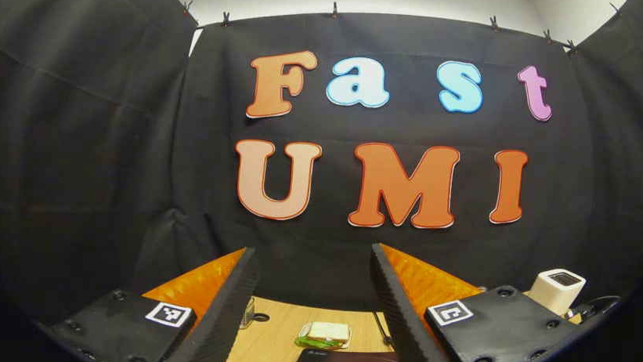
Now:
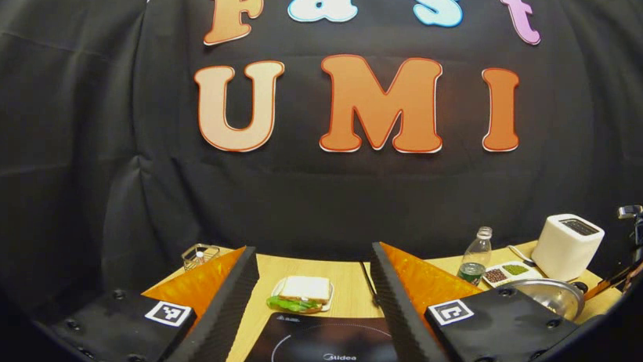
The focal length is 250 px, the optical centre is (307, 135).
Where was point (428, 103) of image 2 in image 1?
[445, 186]
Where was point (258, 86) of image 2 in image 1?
[296, 165]
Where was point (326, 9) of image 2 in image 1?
[362, 93]
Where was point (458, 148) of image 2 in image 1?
[467, 223]
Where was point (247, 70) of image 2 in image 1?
[287, 149]
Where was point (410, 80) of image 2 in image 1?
[431, 167]
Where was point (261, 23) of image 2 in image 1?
[301, 101]
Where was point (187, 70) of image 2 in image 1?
[227, 136]
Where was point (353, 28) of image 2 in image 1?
[384, 115]
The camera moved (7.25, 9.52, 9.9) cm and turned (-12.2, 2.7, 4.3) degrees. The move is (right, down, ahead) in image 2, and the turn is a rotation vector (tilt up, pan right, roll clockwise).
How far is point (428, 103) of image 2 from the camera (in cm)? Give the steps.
Same point in image 1: (445, 186)
Lens distortion: too large to triangulate
Depth ~ 62.4 cm
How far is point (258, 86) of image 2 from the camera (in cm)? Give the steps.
Same point in image 1: (296, 165)
Lens distortion: too large to triangulate
Depth ~ 71.4 cm
